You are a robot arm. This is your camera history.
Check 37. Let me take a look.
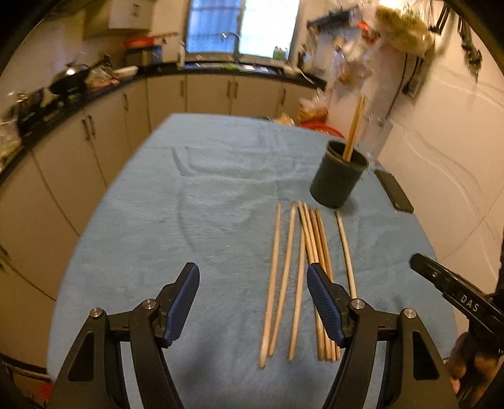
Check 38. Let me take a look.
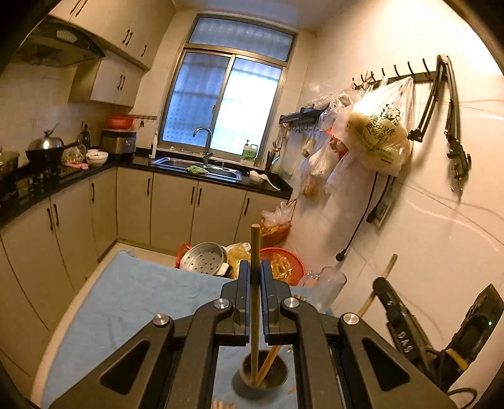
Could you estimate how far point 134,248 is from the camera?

approx. 1.516 metres

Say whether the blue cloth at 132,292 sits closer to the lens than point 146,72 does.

yes

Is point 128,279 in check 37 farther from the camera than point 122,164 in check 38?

no

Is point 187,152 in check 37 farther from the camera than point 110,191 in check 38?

no

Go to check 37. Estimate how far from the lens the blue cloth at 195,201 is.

approx. 0.290 metres

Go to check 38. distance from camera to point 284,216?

approx. 1.282 metres

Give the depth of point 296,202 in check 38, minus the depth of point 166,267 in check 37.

1.121 metres

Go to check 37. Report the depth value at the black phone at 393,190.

approx. 0.415 metres

